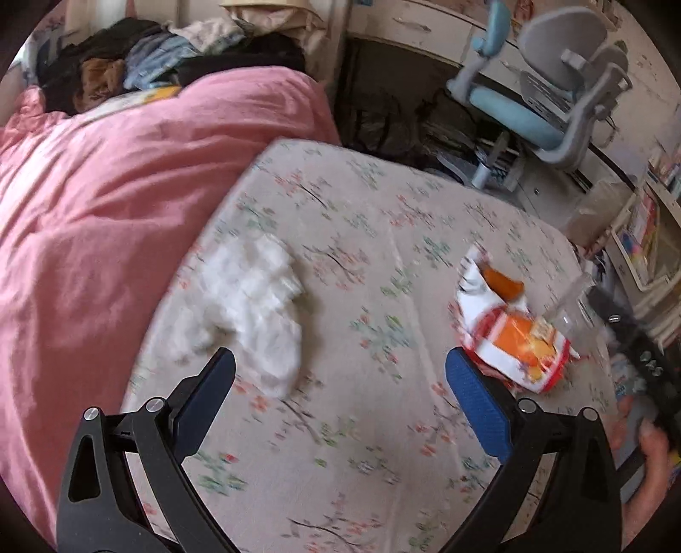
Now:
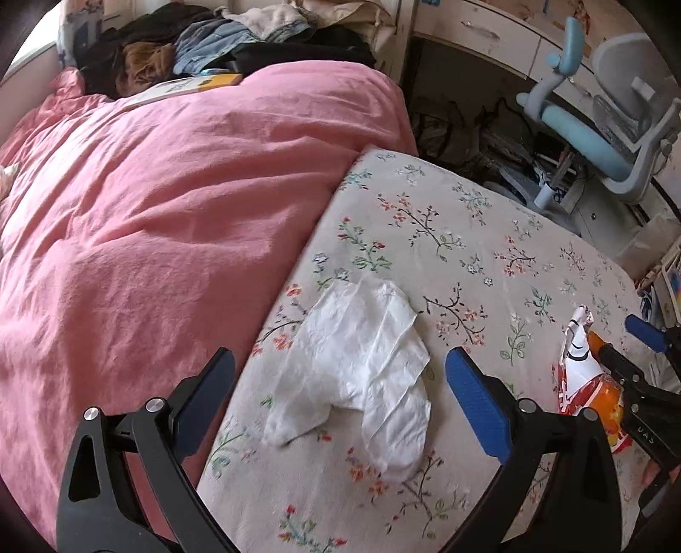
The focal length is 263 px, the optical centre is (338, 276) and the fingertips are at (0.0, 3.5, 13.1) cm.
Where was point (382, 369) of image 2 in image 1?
[254, 295]
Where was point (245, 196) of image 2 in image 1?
[166, 184]
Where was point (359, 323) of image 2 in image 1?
[240, 265]
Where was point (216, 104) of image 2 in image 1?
[152, 116]
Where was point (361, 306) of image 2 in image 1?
[244, 252]
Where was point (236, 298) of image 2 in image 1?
[155, 256]
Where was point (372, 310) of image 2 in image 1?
[252, 255]
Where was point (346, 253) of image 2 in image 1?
[240, 218]
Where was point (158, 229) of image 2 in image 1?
[103, 213]
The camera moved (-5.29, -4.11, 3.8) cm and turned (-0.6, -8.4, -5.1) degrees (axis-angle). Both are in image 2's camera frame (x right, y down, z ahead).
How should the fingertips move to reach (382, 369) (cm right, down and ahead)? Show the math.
Same point in image 1: (254, 295)
Lens distortion: too large to triangulate
Estimated depth ≈ 12.8 cm
Right of the camera ≈ 2.3 cm
Down from the camera ≈ 4.8 cm
Offset = (right, down, depth) - fingertips = (2.3, 4.8, 12.8) - (0.0, 3.5, 13.1) = (2.3, 1.3, -0.3) cm
Would the fingertips close on that exact spot? maybe
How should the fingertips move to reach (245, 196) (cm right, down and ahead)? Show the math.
Same point in image 1: (166, 184)
Lens distortion: too large to triangulate
Estimated depth ≈ 16.9 cm
Right of the camera ≈ -6.5 cm
Down from the camera ≈ -5.6 cm
Offset = (right, down, depth) - fingertips = (-6.5, -5.6, 16.9) - (0.0, 3.5, 13.1) = (-6.5, -9.1, 3.8) cm
Would the fingertips close on that exact spot? no
